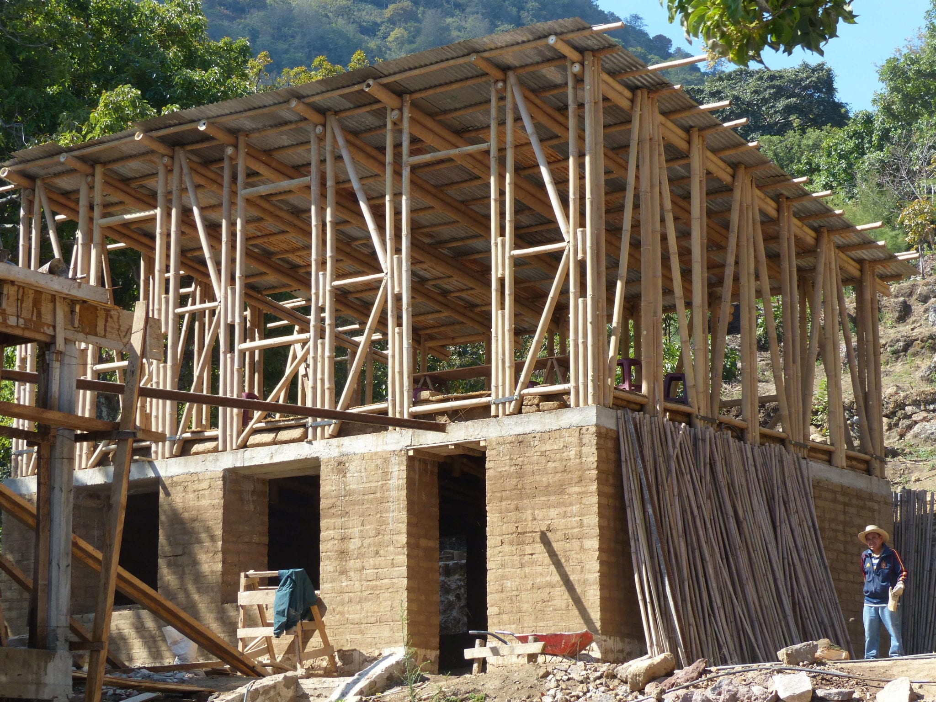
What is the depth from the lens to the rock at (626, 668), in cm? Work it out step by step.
Edges: (648, 654), (622, 681)
Actual span across the line of sight ~ 40.0 cm
Span in pixels = sqrt((648 - 622)**2 + (681 - 654)**2) = 37 px
Focal length ~ 1340 px
Depth = focal length * actual span / span in pixels = 1340 * 40.0 / 37 = 1448.6 cm
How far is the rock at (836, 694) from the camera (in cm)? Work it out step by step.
Edges: (814, 695), (854, 695)
Actual span across the line of sight ~ 35.9 cm
Span in pixels = 854 - 814 = 40 px
Depth = focal length * actual span / span in pixels = 1340 * 35.9 / 40 = 1202.7 cm
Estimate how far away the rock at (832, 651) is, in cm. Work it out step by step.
Edges: (816, 652), (849, 657)
Actual span across the line of sight ~ 35.8 cm
Span in pixels = sqrt((849 - 816)**2 + (657 - 652)**2) = 33 px
Depth = focal length * actual span / span in pixels = 1340 * 35.8 / 33 = 1453.7 cm
